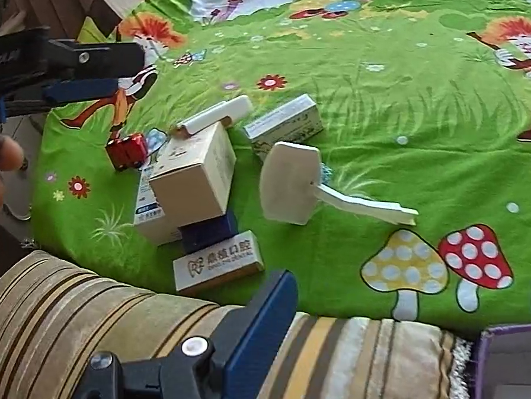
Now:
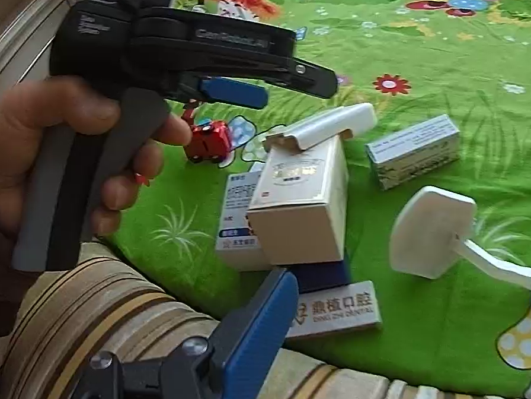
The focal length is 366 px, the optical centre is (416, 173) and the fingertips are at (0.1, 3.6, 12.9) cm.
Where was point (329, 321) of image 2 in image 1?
[220, 267]
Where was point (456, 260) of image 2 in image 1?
[320, 206]
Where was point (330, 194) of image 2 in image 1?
[207, 159]
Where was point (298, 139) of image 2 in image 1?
[187, 127]
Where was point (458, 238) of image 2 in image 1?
[313, 183]
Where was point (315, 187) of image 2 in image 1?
[195, 155]
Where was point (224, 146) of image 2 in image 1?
[142, 152]
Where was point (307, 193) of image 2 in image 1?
[189, 159]
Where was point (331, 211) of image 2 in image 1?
[208, 172]
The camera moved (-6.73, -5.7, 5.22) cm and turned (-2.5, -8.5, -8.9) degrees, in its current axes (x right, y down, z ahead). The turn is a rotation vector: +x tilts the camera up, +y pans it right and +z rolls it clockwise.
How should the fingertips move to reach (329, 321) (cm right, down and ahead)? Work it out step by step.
Match in image 1: (220, 267)
Lens distortion: large, but it has little effect on this depth
Without the rotation = (220, 267) rotated by (2.5, 8.5, 8.9) degrees = (276, 220)
Disparity in y = 220 − 321 = -101 px
Pixels from centre = 220 − 173 = 47 px
Depth = (focal length × move down − pixels from centre × move ahead) / disparity = (366 × (-5.7) − 47 × 5.22) / (-101) = (-2086.2 − 245.34) / (-101) = -2331.54 / (-101) = 23.1 cm
Right of the camera ≈ -6.0 cm
Down from the camera ≈ 10.2 cm
From the fingertips = (right, down, depth) − fingertips = (-6.0, 10.2, 23.1) − (0.1, 3.6, 12.9) = (-6.1, 6.6, 10.2) cm
Between the fingers? no
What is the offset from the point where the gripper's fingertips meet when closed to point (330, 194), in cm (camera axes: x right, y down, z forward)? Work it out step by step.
Match in image 1: (207, 159)
Lens distortion: too large to triangulate
Estimated depth ≈ 21.6 cm
Right of the camera = (x − centre x) × depth / focal length = (330 − 416) × 21.6 / 366 = -5.1 cm
Down from the camera = (y − centre y) × depth / focal length = (194 − 173) × 21.6 / 366 = 1.2 cm
From the fingertips = (right, down, depth) − fingertips = (-5.1, 1.2, 21.6) − (0.1, 3.6, 12.9) = (-5.2, -2.4, 8.7) cm
Between the fingers? no
